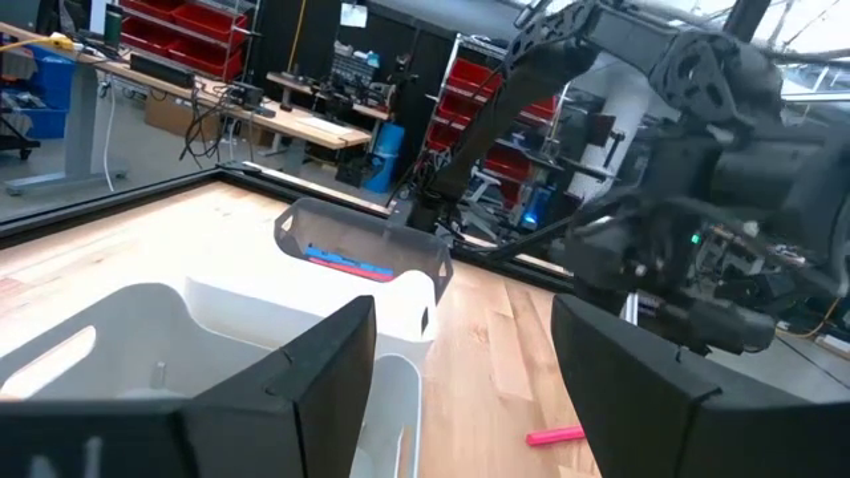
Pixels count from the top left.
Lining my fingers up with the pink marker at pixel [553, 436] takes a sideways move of 10.2 centimeters to the right.
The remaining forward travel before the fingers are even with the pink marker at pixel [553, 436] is 20.8 centimeters.
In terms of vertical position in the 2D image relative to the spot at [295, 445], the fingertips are further up.
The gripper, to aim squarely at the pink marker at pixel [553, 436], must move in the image down.
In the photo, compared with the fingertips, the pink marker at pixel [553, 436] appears lower.
